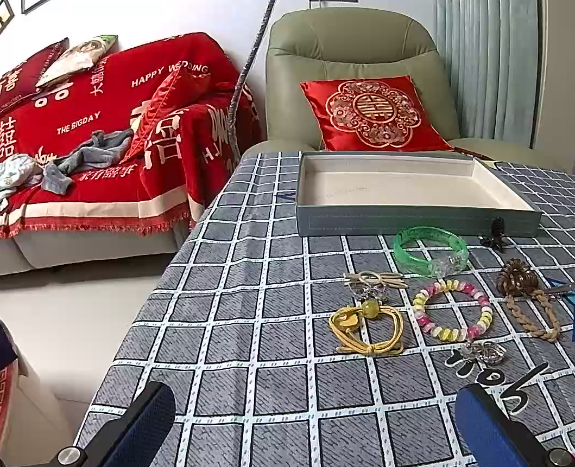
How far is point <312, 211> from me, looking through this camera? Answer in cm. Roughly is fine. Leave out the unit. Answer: 33
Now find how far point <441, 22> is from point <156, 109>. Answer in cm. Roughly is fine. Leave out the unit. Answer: 142
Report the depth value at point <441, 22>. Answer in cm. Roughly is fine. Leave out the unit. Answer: 136
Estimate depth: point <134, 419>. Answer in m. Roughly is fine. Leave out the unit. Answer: 0.08
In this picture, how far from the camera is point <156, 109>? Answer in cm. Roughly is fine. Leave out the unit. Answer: 106
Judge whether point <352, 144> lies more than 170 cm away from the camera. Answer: Nope
